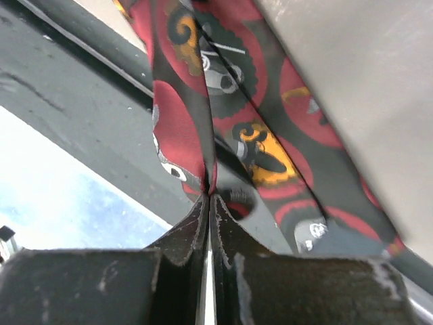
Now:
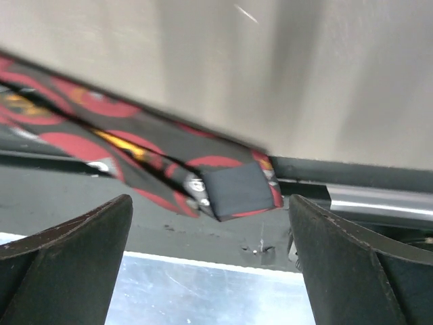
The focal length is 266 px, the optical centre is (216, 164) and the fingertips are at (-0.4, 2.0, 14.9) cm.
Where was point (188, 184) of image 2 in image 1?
[308, 222]
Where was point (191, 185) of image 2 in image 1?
[311, 225]
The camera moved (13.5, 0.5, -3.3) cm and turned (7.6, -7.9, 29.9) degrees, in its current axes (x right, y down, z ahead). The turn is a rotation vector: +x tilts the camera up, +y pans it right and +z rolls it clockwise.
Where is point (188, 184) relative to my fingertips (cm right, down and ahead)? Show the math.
In image 1: (308, 222)
Lens distortion: small
Without the rotation = (308, 222) rotated by (-7.6, 7.9, -29.9) degrees = (381, 194)
Shift in x = 381 - 188 = 193 px
Pixels from centre = 381 - 216 = 165 px
Depth = (focal length * move right - pixels from centre * move ahead) / shift = (266 * 13.5 - 165 * (-3.3)) / 193 = (3591 - (-544.5)) / 193 = 4135.5 / 193 = 21.4 cm
Right of the camera = (x - centre x) * depth / focal length = (188 - 216) * 21.4 / 266 = -2.3 cm
Down from the camera = (y - centre y) * depth / focal length = (184 - 164) * 21.4 / 266 = 1.6 cm
From the fingertips = (right, down, depth) - fingertips = (-2.3, 1.6, 21.4) - (-0.4, 2.0, 14.9) = (-1.9, -0.4, 6.5) cm
Is that point where the fingertips would close? no
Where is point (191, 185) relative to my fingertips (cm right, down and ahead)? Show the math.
In image 1: (311, 225)
Lens distortion: small
Without the rotation = (311, 225) rotated by (-7.6, 7.9, -29.9) degrees = (386, 195)
Shift in x = 386 - 191 = 195 px
Pixels from centre = 386 - 216 = 170 px
Depth = (focal length * move right - pixels from centre * move ahead) / shift = (266 * 13.5 - 170 * (-3.3)) / 195 = (3591 - (-561)) / 195 = 4152 / 195 = 21.3 cm
Right of the camera = (x - centre x) * depth / focal length = (191 - 216) * 21.3 / 266 = -2.0 cm
Down from the camera = (y - centre y) * depth / focal length = (185 - 164) * 21.3 / 266 = 1.7 cm
From the fingertips = (right, down, depth) - fingertips = (-2.0, 1.7, 21.3) - (-0.4, 2.0, 14.9) = (-1.6, -0.3, 6.4) cm
Is that point where the fingertips would close? no
